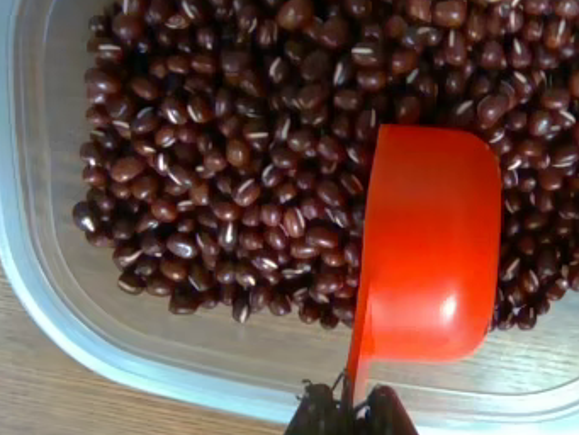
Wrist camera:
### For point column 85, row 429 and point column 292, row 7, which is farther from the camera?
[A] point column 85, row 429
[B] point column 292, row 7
[A]

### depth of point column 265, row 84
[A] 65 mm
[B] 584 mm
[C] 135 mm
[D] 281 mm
[C]

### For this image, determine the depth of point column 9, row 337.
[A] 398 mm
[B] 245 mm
[B]

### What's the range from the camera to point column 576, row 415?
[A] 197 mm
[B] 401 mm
[A]

